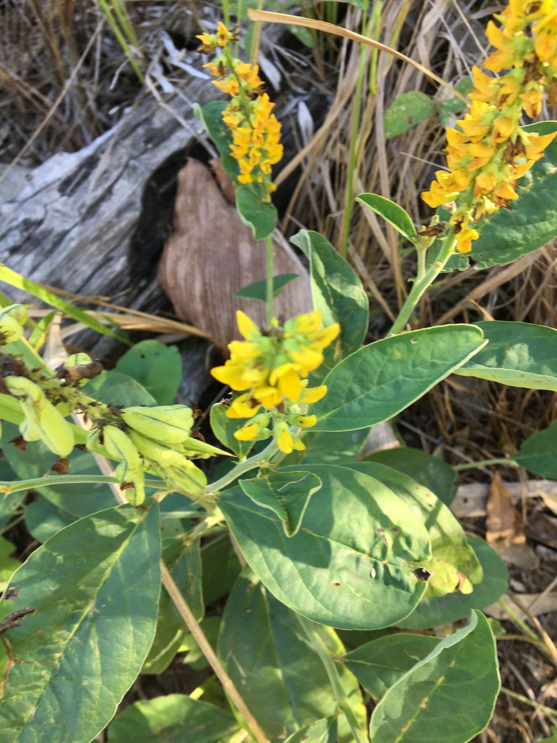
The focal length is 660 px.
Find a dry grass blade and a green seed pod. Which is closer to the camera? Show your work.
Dry grass blade: at (347, 35), depth ≈ 28.5 cm
Green seed pod: at (160, 422), depth ≈ 21.1 cm
Compare the depths: 21.1 < 28.5
Closer to the camera: green seed pod
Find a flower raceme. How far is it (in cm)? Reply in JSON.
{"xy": [245, 112], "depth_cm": 30.8}
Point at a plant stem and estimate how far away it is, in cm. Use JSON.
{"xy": [423, 284], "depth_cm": 25.5}
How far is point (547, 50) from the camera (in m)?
0.193
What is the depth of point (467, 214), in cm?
22.5
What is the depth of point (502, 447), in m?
0.454
